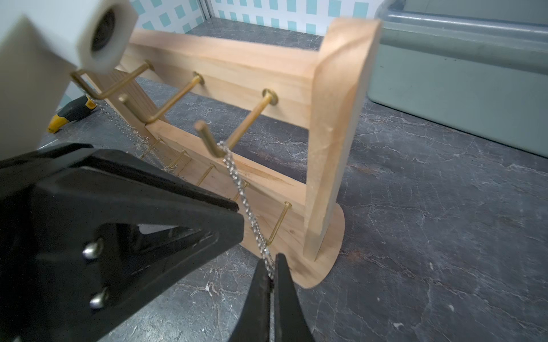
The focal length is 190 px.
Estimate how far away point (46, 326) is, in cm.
7.0
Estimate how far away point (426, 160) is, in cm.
23.7
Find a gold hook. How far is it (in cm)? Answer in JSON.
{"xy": [207, 138], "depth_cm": 5.1}
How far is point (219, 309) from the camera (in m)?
0.187
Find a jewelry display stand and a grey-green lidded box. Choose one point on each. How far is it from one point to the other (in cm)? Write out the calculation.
Jewelry display stand: pixel (335, 133), depth ≈ 6.1 cm
Grey-green lidded box: pixel (459, 89), depth ≈ 21.3 cm
Offset in the image plane ≈ 20.4 cm
Depth offset = 21.3 - 6.1 = 15.2 cm
Total distance = sqrt(offset in the image plane^2 + depth offset^2) = sqrt(20.4^2 + 15.2^2) = 25.4 cm
